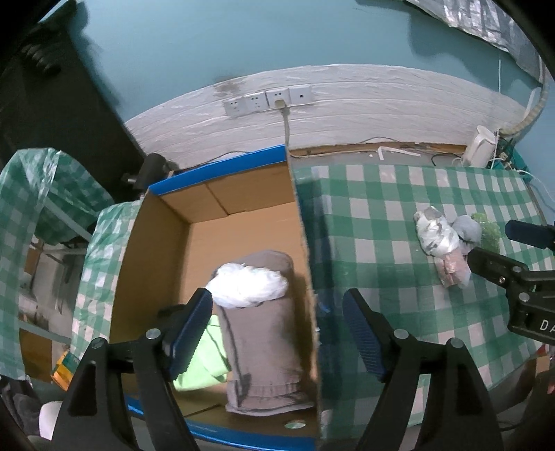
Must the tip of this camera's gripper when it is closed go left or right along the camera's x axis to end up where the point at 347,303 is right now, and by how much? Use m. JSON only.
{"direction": "right", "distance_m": 0.037}

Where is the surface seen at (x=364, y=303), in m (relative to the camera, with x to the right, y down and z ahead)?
(0.042, 0.033, 0.090)

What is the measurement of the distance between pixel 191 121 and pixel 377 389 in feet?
3.312

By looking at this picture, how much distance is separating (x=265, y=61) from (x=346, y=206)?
62.6cm

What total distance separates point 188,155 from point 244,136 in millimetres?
307

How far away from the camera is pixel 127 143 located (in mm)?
761

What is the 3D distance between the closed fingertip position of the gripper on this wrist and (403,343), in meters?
0.084

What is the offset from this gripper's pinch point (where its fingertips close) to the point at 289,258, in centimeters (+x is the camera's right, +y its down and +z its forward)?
(1.8, -0.1, 16.0)

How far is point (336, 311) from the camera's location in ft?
0.781

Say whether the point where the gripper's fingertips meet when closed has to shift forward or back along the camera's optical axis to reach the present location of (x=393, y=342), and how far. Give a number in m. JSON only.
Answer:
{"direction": "back", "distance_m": 0.065}

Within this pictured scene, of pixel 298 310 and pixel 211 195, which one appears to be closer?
pixel 298 310

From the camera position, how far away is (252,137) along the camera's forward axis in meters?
0.862

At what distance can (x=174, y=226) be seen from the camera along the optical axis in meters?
0.344

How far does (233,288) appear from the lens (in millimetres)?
212

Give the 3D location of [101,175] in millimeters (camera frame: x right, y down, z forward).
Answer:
(-730, -246, 643)

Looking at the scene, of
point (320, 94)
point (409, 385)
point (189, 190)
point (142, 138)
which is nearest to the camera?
point (409, 385)

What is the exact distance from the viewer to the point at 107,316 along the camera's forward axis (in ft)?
1.031

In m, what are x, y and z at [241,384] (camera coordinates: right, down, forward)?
(-0.034, 0.146, 0.168)

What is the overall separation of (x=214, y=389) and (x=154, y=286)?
17.0cm

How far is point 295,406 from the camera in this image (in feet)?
0.479

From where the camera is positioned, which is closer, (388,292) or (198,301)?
(198,301)

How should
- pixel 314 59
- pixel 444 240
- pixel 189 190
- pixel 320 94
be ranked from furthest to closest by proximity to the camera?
1. pixel 320 94
2. pixel 314 59
3. pixel 189 190
4. pixel 444 240

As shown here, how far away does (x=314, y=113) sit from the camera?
0.746m

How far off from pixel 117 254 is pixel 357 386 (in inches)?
20.40

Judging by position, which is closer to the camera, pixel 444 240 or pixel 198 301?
pixel 198 301

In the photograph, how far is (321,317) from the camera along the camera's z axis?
240 millimetres

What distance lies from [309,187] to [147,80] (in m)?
0.807
